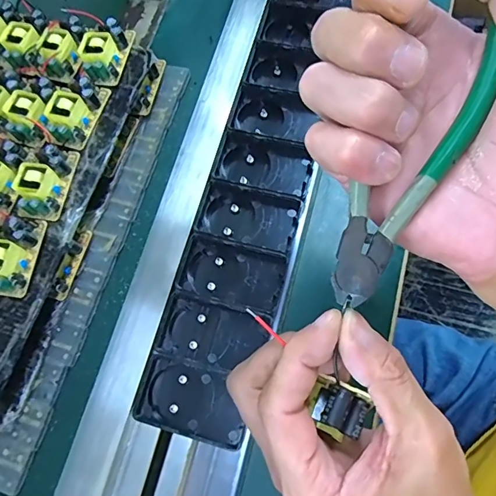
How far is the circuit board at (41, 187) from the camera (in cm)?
35.4
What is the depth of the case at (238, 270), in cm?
30.4
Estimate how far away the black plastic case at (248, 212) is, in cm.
31.6
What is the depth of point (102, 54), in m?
0.380
